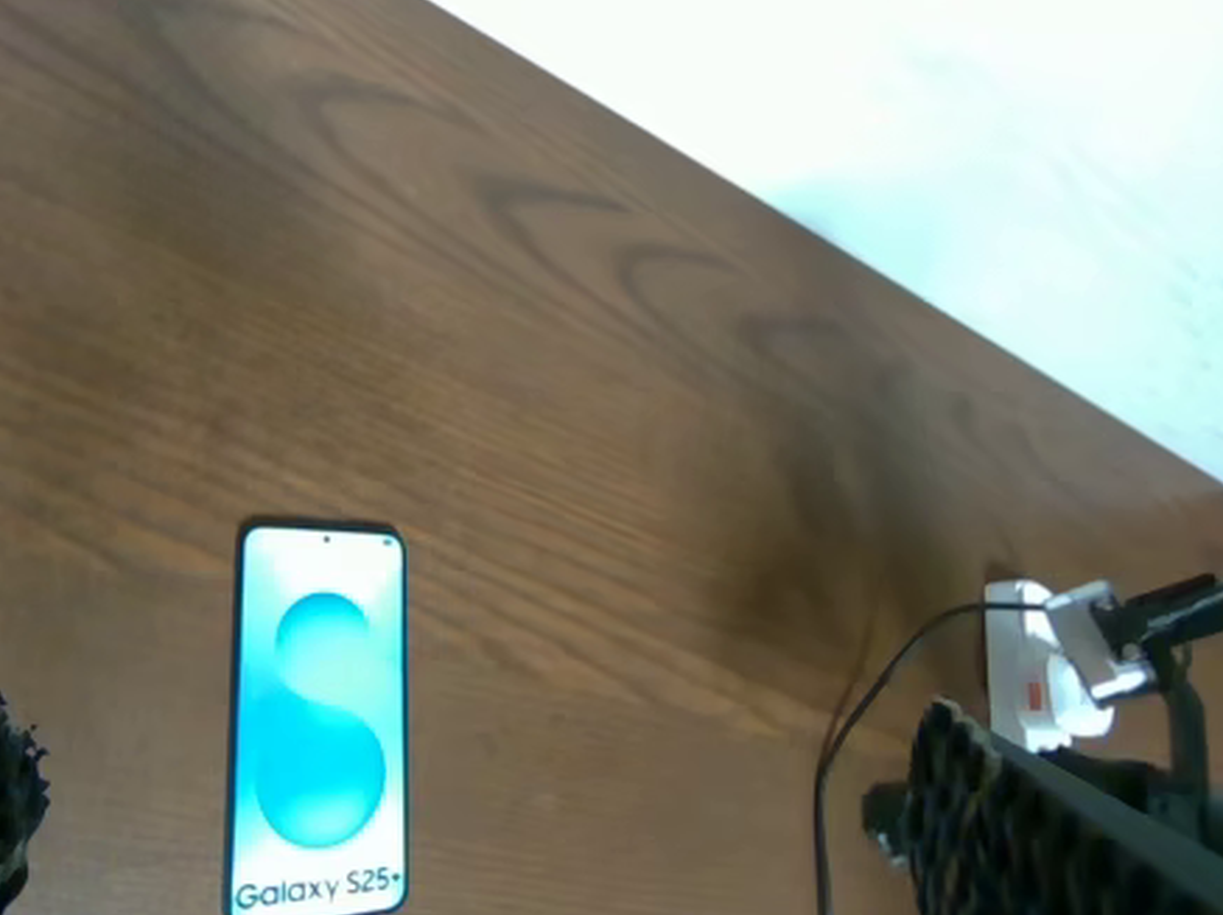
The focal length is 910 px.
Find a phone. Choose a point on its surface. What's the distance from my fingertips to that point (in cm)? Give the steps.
Where the fingertips would meet: at (473, 770), depth ≈ 9.5 cm
Phone: at (317, 759), depth ≈ 37.0 cm
Ahead = object depth − fingertip depth = 37.0 − 9.5 = 27.5 cm
Right of the fingertips ≈ -6.6 cm
Down from the fingertips ≈ 9.3 cm
Total distance = √(ahead² + right² + down²) = √(27.5² + (-6.6)² + 9.3²) = 29.8 cm
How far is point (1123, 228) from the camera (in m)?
0.600
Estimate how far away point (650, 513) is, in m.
0.505
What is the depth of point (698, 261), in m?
0.576
